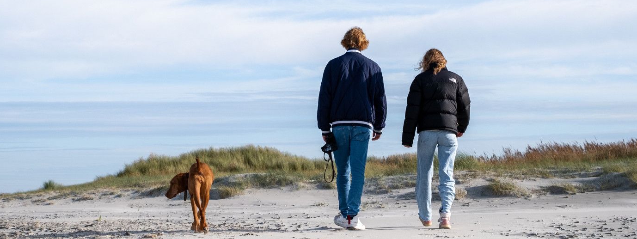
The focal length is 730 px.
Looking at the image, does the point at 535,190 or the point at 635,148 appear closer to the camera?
the point at 535,190

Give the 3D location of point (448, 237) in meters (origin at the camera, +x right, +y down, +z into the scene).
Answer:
(1.12, 1.02, 6.32)

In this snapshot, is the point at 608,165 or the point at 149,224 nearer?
the point at 149,224

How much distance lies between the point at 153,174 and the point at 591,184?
1197 cm

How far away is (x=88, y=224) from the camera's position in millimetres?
8385

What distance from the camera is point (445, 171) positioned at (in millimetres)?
7156

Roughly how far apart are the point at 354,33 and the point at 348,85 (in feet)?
1.93

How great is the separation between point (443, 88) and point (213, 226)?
2.88 meters

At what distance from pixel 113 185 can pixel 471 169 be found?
7502 millimetres

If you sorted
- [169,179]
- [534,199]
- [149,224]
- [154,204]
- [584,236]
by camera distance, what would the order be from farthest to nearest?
1. [169,179]
2. [154,204]
3. [534,199]
4. [149,224]
5. [584,236]

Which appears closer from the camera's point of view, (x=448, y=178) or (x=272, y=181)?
(x=448, y=178)

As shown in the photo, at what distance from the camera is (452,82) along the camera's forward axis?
7.03 metres

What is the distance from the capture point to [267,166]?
19.5 metres

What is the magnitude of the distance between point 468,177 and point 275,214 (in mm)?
3924

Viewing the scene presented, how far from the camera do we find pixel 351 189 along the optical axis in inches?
279

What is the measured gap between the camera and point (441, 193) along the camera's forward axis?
7.27m

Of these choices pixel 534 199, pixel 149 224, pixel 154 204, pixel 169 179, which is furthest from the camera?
pixel 169 179

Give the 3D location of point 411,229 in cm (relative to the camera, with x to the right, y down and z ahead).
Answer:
(88, 105, 696)

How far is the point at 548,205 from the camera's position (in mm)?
9802

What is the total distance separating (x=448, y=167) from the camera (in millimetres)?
7158

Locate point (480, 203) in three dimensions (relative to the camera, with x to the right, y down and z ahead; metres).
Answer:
(2.28, 1.19, 10.41)

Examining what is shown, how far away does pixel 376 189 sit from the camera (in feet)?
40.1

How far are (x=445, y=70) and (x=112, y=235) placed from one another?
3.55 m
